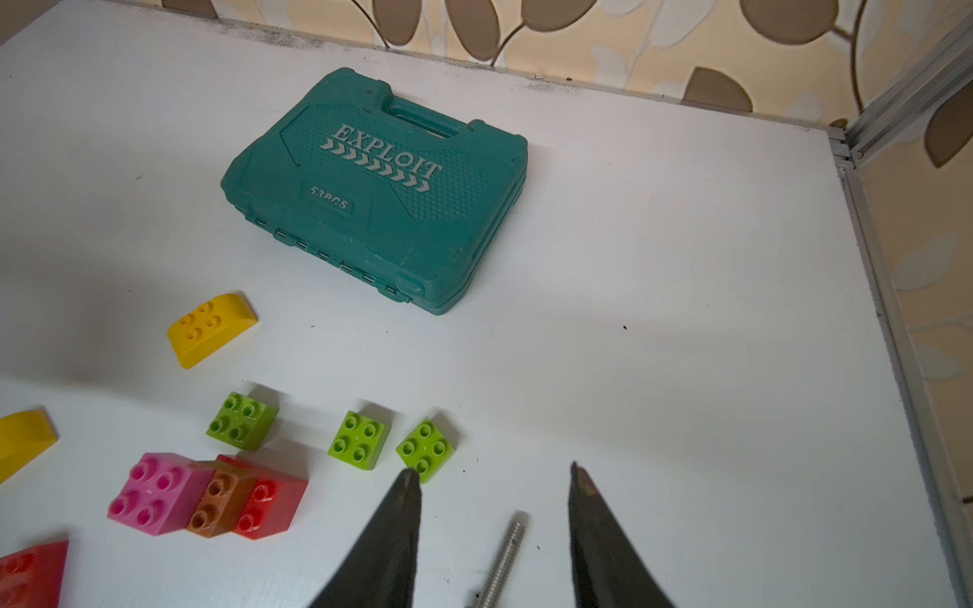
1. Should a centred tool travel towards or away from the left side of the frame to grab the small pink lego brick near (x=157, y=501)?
Towards.
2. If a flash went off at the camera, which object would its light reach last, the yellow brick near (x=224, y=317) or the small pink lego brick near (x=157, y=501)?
The yellow brick.
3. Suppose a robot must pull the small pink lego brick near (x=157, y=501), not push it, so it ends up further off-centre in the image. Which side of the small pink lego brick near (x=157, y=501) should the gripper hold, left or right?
Left.
